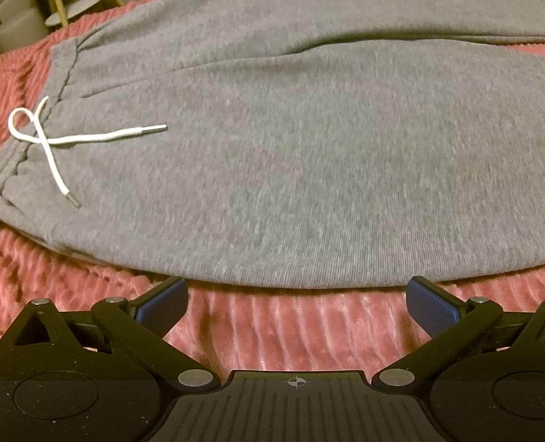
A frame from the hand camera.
The surface at 512,34 is how far from the surface at 463,116?
[A] 17.3 cm
[B] 26.4 cm
[A]
How far away does the surface at 10,217 sit from the point where this was shot?
[A] 9.6 cm
[B] 21.0 cm
[B]
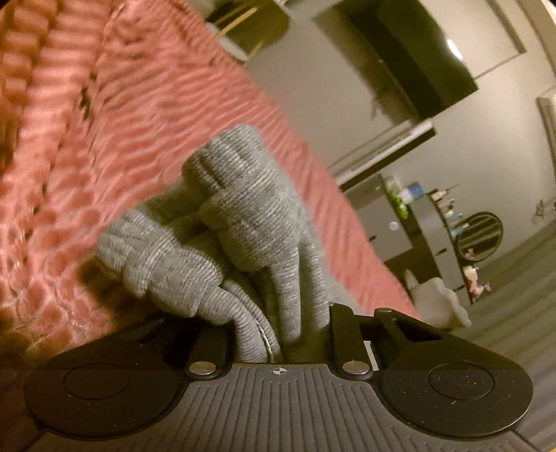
The surface at 166,261 is how far from the surface at 219,204?
[A] 3.8 cm
[B] 2.5 cm
[B]
How far away does the surface at 444,40 sit from the point where this was shot?
[A] 221.3 cm
[B] 107.4 cm
[B]
